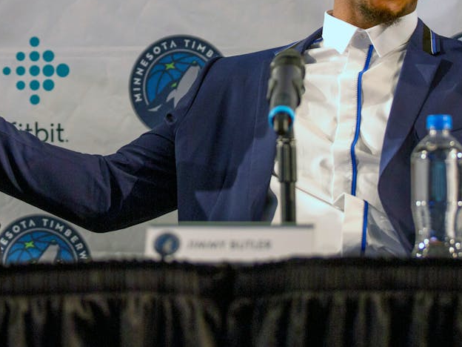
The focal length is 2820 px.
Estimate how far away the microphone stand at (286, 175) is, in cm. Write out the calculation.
Edge pixels: (283, 113), (288, 224)
Actual size across the line of sight ≈ 14.1 cm
Size in pixels = √((288 - 283)² + (224 - 113)²) = 111 px
Depth = focal length · actual size / size in pixels = 2820 · 14.1 / 111 = 358.2 cm
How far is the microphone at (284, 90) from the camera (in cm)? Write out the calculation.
Edge pixels: (288, 48), (283, 133)
Actual size across the line of sight ≈ 11.1 cm
Size in pixels = √((288 - 283)² + (133 - 48)²) = 85 px
Depth = focal length · actual size / size in pixels = 2820 · 11.1 / 85 = 368.3 cm
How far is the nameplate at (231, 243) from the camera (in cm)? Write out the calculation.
Edge pixels: (144, 245), (316, 241)
Actual size across the line of sight ≈ 20.9 cm
Size in pixels = √((316 - 144)² + (245 - 241)²) = 172 px
Depth = focal length · actual size / size in pixels = 2820 · 20.9 / 172 = 342.7 cm
